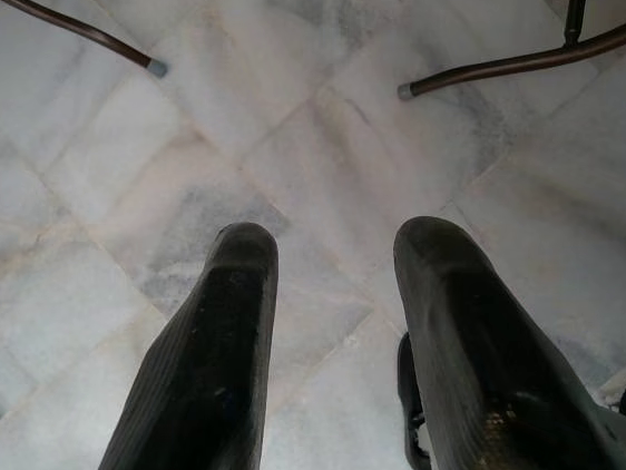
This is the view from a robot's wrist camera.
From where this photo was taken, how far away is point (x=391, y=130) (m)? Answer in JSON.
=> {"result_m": 0.687}
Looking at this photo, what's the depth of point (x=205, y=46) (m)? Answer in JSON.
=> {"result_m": 0.732}
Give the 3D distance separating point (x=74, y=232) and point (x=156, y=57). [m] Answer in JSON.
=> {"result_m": 0.318}
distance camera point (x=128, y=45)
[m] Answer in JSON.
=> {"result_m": 0.750}
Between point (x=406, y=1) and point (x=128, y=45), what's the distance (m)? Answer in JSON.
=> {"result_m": 0.464}
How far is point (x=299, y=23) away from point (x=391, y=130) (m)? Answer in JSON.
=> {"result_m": 0.233}
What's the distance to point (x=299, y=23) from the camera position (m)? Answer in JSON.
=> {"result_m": 0.721}
